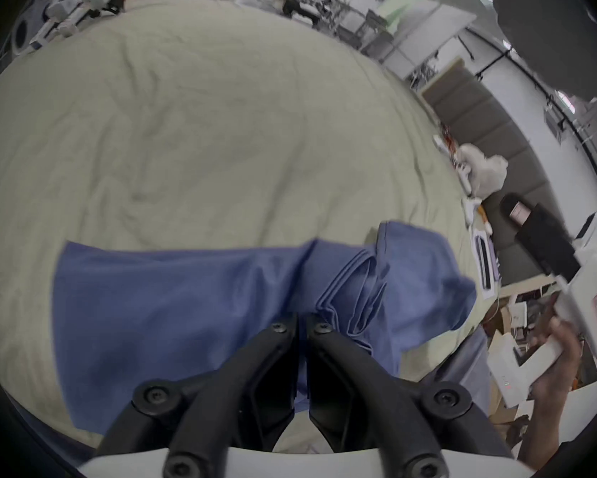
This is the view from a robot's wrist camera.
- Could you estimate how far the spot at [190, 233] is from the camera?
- 13.4 centimeters
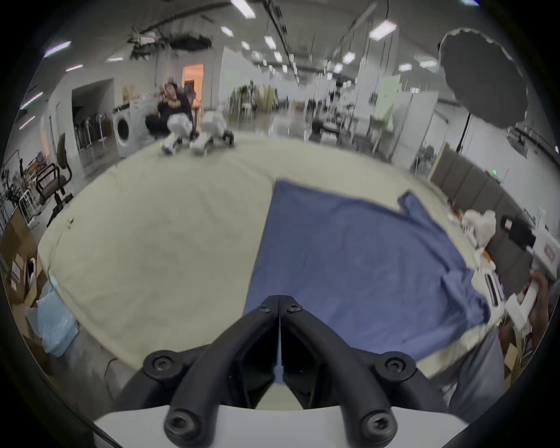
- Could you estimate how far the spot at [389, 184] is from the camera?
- 61.3 centimeters
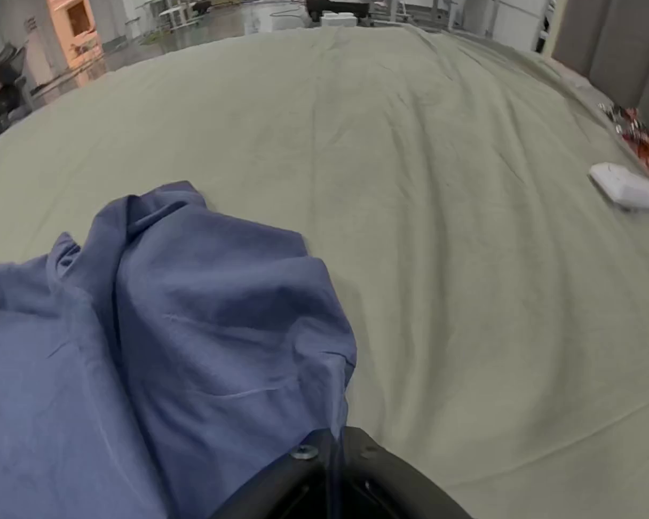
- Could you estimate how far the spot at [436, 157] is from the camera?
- 20.7 centimeters
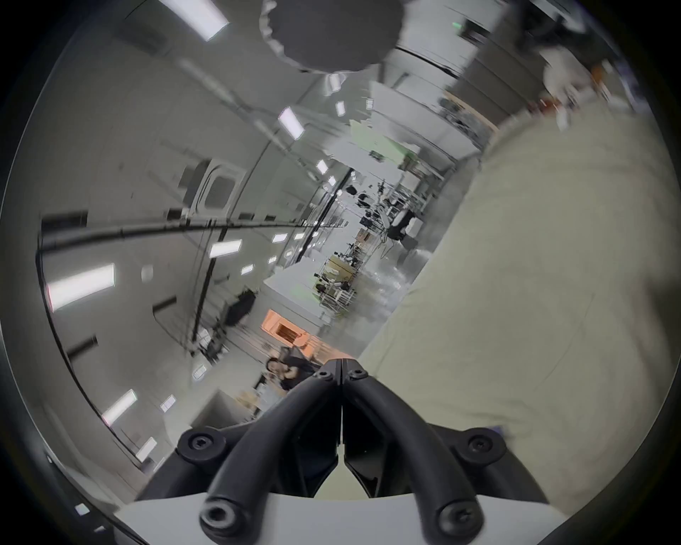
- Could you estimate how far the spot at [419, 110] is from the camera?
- 197.7 centimeters
